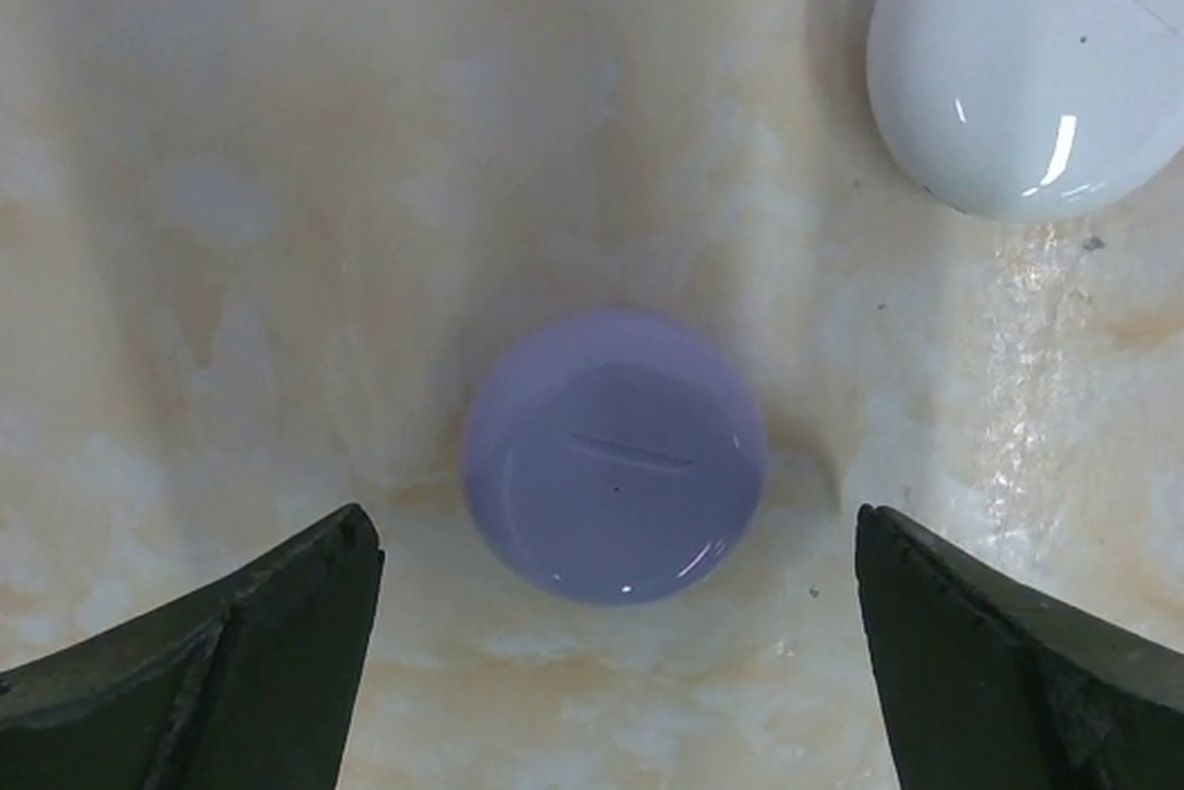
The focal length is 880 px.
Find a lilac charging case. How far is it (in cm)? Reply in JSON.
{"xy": [614, 441], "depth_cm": 13.2}
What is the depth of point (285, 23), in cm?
13.3
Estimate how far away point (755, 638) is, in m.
0.168
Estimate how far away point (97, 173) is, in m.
0.139
